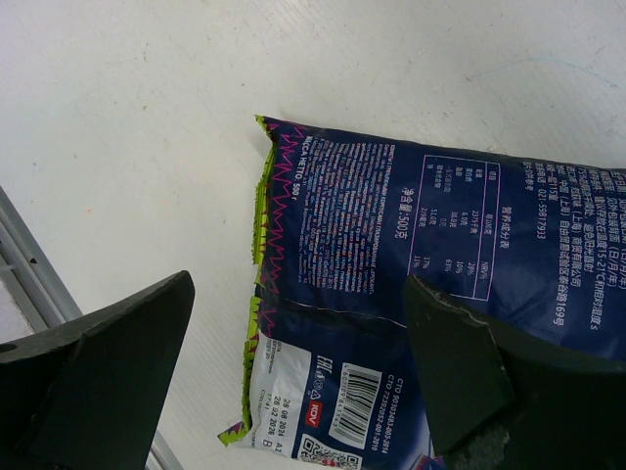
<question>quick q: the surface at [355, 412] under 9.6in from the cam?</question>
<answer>Yep.</answer>
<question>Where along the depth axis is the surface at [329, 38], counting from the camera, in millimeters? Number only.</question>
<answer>222</answer>
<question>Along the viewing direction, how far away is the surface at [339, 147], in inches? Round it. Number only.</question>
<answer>8</answer>
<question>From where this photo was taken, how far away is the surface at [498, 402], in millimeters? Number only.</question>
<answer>75</answer>
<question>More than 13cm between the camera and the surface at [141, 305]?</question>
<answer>Nope.</answer>
